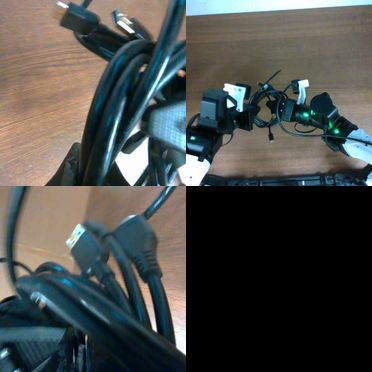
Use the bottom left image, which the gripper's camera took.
Operator: What depth would a depth sensor at the camera report for the spot at <175, 323>?
Robot: Roughly 10.5 inches
Operator: What depth would a depth sensor at the camera report for the spot at <6, 340>?
Robot: Roughly 4.9 inches
Operator: What depth would a depth sensor at the camera report for the spot at <180, 210>?
Robot: Roughly 12.0 inches
Operator: What depth would a depth sensor at the camera report for the spot at <104, 210>?
Robot: Roughly 24.7 inches
Operator: What depth would a depth sensor at the camera report for the spot at <84, 340>?
Robot: Roughly 3.1 inches
Operator: What depth would a depth sensor at the camera report for the spot at <174, 257>?
Robot: Roughly 11.6 inches
